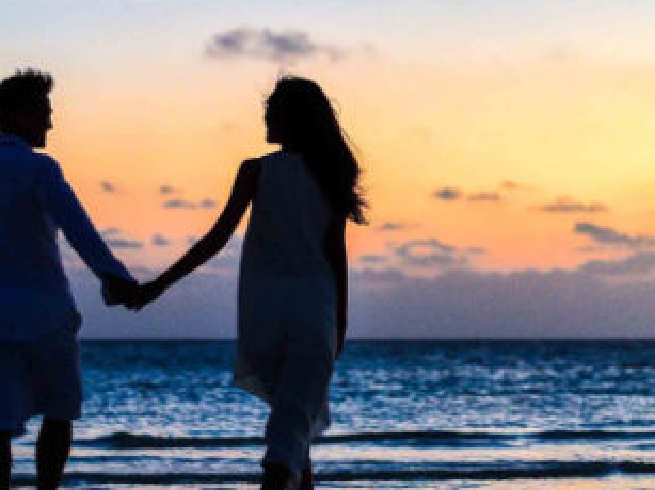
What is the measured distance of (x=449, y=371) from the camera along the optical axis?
49.5 meters

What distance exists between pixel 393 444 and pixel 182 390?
18326 millimetres

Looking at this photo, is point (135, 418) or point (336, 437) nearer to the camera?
point (336, 437)

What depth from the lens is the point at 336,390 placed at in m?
32.7

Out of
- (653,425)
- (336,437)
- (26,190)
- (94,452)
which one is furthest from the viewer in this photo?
(653,425)

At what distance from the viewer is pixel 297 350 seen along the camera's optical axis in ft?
18.8

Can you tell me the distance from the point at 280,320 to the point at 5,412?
4.04ft

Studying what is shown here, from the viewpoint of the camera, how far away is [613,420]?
20383 mm

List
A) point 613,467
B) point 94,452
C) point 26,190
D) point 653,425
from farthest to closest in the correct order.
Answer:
point 653,425 → point 94,452 → point 613,467 → point 26,190

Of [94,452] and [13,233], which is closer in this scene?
[13,233]

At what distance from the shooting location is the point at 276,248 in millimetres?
5760

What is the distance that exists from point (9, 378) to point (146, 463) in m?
6.00

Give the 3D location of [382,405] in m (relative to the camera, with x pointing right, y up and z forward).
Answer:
(1.08, -3.13, 26.15)

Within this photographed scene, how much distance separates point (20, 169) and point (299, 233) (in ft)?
3.95

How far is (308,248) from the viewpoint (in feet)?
18.9

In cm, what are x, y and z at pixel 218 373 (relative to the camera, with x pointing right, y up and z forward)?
(-385, -458, 4812)

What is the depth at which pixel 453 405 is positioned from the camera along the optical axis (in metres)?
25.8

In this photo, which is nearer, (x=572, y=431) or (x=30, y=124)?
(x=30, y=124)

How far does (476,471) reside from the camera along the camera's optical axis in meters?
10.8

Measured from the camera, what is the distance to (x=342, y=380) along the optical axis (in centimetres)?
4012

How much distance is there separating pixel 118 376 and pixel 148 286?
132 ft

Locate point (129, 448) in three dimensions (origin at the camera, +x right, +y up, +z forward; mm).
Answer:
(-2051, -2112, 14099)

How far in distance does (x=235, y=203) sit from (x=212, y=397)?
77.0 ft
